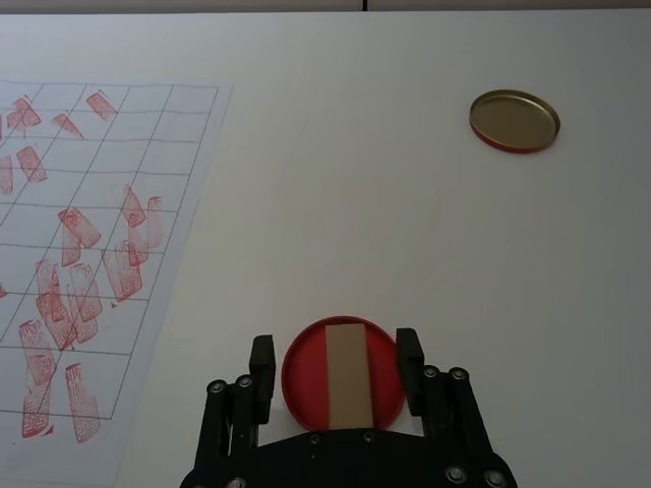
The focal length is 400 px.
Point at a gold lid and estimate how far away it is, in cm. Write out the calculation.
Pixel: (516, 121)
Endpoints: (469, 121), (559, 121)
Size in the image = 559 - 469 = 90 px
Physical size ≈ 6.7 cm
Depth = focal length × physical size / size in the image = 400 × 6.7 / 90 = 29.8 cm
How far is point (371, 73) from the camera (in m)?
0.330
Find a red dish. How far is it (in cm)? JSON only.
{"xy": [306, 381], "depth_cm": 20.3}
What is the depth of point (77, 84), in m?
0.336
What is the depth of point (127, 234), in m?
0.262
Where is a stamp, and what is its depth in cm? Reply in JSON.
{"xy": [348, 377], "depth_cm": 19.1}
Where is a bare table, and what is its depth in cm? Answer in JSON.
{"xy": [387, 203], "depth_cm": 26.9}
